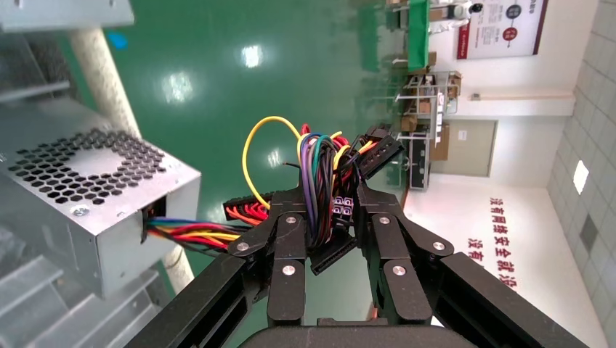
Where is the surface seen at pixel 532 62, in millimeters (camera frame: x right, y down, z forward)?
(4436, -2289, 6244)

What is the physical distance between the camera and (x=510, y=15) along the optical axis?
5.963 meters

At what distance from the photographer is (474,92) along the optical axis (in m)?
6.944

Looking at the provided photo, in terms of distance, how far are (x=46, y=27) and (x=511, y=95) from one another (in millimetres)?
8070

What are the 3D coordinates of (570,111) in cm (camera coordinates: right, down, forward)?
(523.6, -133.2, 629.9)

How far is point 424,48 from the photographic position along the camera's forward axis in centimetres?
526.7

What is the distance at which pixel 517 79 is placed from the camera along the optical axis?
6508 mm

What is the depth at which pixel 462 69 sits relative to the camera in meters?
6.776

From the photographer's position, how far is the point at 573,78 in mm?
6144

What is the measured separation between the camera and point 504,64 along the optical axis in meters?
6.444

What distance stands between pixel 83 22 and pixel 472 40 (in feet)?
24.961

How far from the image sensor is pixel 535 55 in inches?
242.73

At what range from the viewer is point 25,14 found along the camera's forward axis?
16.6 centimetres

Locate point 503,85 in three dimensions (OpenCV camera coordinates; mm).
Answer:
(4109, -1945, 6664)

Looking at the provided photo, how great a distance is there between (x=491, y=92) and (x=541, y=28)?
1396 millimetres
